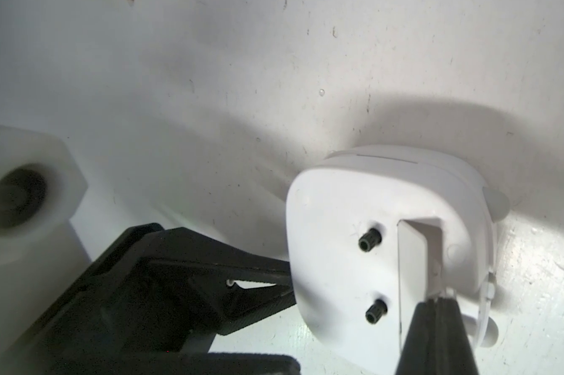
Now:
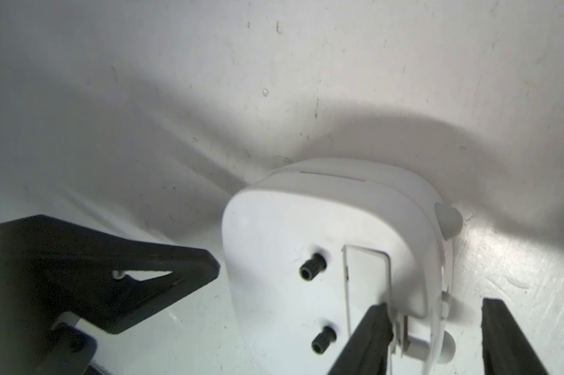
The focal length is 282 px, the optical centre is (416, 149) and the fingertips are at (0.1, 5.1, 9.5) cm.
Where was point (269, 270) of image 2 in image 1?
[328, 244]
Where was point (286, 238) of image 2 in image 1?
[345, 213]
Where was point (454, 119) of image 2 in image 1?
[501, 105]
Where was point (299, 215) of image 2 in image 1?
[358, 191]
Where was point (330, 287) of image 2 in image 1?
[383, 261]
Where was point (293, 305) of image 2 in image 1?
[348, 277]
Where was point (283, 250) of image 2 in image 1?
[342, 224]
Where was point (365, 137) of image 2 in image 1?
[413, 128]
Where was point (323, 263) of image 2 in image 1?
[379, 237]
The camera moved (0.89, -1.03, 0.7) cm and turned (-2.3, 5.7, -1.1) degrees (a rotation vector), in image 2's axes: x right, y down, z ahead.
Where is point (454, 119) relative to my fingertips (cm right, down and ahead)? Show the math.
Same point in image 1: (501, 105)
Lens distortion: small
Without the rotation = (501, 105) rotated by (2.3, -5.7, 1.1) degrees = (473, 96)
Shift in y = 96 - 119 = -23 px
Pixels from centre = 96 - 149 = -53 px
Depth = (focal length * move down - pixels from centre * move ahead) / shift = (282 * (-1.03) - (-53) * 0.7) / (-23) = (-290.46 - (-37.1)) / (-23) = -253.36 / (-23) = 11.0 cm
Right of the camera = (x - centre x) * depth / focal length = (454 - 416) * 11.0 / 282 = 1.5 cm
Down from the camera = (y - centre y) * depth / focal length = (119 - 149) * 11.0 / 282 = -1.2 cm
Offset = (right, down, depth) - fingertips = (1.5, -1.2, 11.0) - (0.1, 5.1, 9.5) = (1.4, -6.3, 1.5) cm
Is that point where the fingertips would close? no
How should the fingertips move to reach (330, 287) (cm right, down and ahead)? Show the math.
Same point in image 1: (383, 261)
Lens distortion: small
Without the rotation = (383, 261) rotated by (2.3, -5.7, 1.1) degrees = (353, 249)
Shift in y = 249 - 287 = -38 px
Pixels from centre = 249 - 149 = 100 px
Depth = (focal length * move down - pixels from centre * move ahead) / shift = (282 * (-1.03) - 100 * 0.7) / (-38) = (-290.46 - 70) / (-38) = -360.46 / (-38) = 9.5 cm
Right of the camera ≈ -2.9 cm
Down from the camera ≈ 4.4 cm
Offset = (right, down, depth) - fingertips = (-2.9, 4.4, 9.5) - (0.1, 5.1, 9.5) = (-3.0, -0.7, 0.0) cm
Is that point where the fingertips would close? maybe
